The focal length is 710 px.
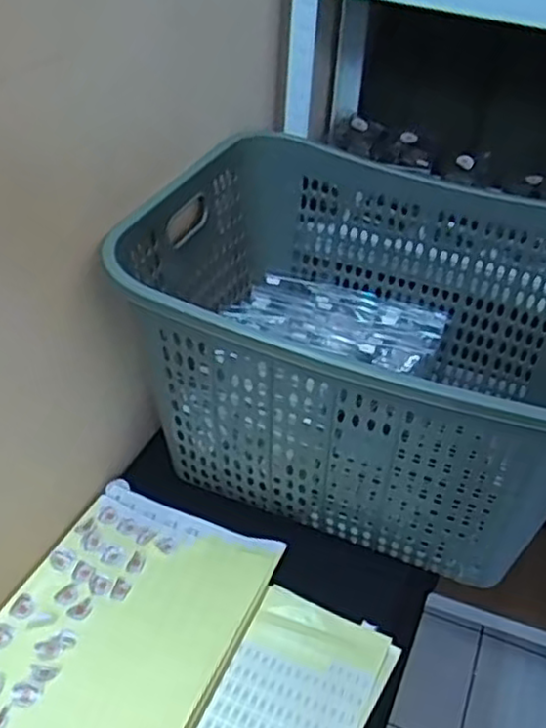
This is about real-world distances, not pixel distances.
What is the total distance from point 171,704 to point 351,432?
0.334 m

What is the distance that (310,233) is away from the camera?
3.555 ft

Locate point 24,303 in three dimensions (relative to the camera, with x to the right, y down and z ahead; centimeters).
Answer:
(-27.5, -6.7, 81.2)

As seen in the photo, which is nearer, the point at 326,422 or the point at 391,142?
the point at 326,422

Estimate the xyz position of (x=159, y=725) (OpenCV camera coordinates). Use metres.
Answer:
(-0.114, 0.363, 0.703)

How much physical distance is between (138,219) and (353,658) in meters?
0.533

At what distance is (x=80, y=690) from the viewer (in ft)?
2.343

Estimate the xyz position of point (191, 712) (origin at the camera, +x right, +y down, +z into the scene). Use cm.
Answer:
(-8.2, 35.4, 70.9)

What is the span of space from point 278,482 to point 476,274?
42.2 centimetres

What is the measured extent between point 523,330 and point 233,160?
1.541ft

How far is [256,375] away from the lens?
0.716 metres

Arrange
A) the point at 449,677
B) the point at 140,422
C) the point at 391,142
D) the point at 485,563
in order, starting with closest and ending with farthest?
the point at 485,563
the point at 140,422
the point at 391,142
the point at 449,677

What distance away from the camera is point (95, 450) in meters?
0.918

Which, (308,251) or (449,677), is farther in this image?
(449,677)

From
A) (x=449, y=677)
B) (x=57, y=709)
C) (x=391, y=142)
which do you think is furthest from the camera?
(x=449, y=677)

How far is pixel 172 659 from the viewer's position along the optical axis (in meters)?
0.755

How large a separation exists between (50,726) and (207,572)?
229 millimetres

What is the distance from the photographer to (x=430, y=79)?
109.0 cm

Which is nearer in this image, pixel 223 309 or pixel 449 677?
pixel 223 309

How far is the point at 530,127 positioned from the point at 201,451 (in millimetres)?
768

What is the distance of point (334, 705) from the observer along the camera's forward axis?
719mm

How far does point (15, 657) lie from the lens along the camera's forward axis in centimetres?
72.8

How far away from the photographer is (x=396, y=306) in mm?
1048
